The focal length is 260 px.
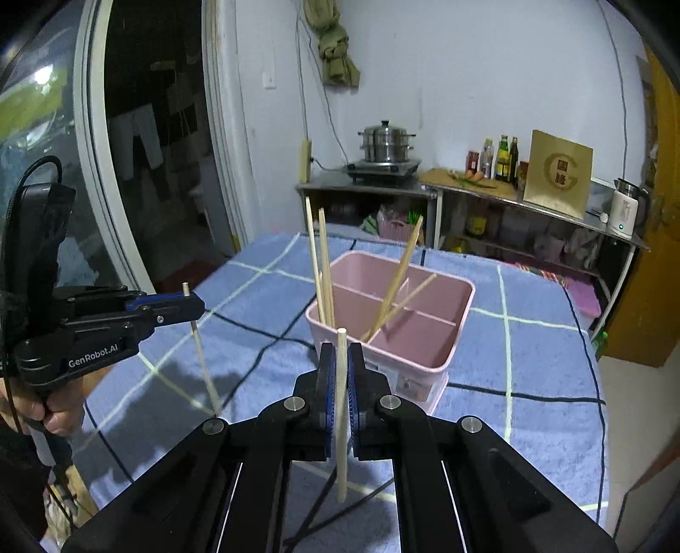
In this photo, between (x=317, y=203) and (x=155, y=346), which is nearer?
(x=155, y=346)

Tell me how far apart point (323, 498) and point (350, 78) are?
5.941 ft

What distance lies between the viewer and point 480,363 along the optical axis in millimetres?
306

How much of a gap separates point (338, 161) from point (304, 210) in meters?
0.45

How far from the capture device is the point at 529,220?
1.09 m

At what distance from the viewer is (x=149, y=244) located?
250.4 centimetres

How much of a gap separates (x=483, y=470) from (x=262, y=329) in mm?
387

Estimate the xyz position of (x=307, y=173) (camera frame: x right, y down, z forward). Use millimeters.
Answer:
(-169, -602, 1314)

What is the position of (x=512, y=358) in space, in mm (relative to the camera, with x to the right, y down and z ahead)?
(246, 103, 300)

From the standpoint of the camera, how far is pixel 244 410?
28.1 cm

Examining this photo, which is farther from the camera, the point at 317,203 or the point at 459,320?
the point at 317,203

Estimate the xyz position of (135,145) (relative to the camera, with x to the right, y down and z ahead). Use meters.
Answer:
(-1.983, -1.373, 1.695)

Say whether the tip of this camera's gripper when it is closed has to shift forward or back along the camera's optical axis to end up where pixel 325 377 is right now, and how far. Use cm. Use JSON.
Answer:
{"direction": "back", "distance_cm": 3.8}

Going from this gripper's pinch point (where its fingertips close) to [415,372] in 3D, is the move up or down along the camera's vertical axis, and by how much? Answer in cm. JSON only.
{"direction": "down", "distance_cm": 3.5}

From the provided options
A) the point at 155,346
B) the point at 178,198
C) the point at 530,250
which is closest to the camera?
the point at 155,346

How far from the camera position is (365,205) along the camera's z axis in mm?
1375

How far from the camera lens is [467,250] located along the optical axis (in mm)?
1412

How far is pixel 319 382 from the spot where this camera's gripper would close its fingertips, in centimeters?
4.1

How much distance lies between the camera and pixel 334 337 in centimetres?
24.1

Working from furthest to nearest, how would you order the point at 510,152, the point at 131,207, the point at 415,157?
the point at 131,207 → the point at 415,157 → the point at 510,152

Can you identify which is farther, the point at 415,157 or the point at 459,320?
the point at 415,157

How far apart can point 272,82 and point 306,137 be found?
14.91 inches

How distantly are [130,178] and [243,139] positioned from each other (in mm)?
1825

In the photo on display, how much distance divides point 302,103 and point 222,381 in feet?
4.58

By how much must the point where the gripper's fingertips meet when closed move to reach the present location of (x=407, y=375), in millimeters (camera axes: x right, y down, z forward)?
(58, 40, 80)

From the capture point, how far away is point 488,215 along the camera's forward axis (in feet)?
3.98

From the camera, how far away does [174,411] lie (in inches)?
10.79
